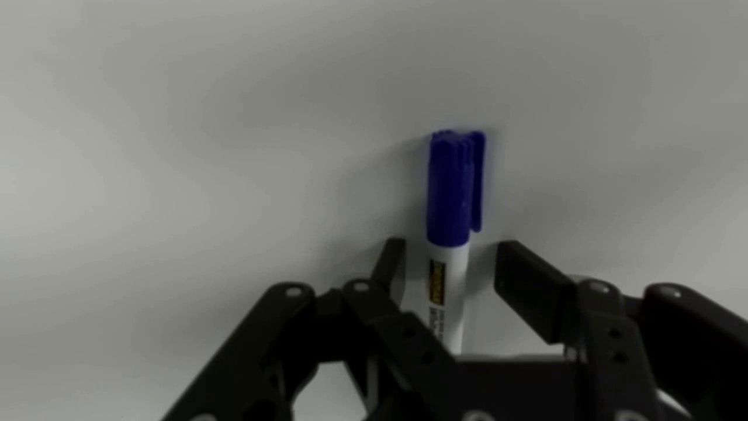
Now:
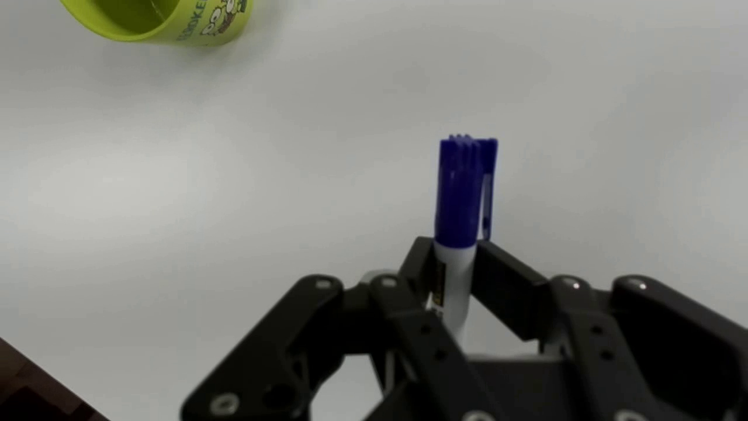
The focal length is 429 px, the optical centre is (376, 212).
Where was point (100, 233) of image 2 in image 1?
out of view
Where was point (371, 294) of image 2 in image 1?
on the gripper
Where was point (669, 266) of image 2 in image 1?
out of view
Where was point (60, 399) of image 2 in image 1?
out of view
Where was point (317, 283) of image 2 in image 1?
on the gripper
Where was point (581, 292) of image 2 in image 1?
on the gripper
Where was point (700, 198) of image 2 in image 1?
out of view
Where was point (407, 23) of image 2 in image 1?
out of view
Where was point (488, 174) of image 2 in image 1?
moved
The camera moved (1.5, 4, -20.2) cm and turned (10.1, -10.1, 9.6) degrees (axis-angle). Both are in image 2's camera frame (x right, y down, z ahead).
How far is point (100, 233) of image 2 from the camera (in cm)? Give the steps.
Match in image 1: out of view, so can't triangulate
Estimated depth ≈ 40.0 cm
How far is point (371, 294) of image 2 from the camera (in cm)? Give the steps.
Match in image 1: it moves with the camera, so can't triangulate
Estimated depth ≈ 11.8 cm
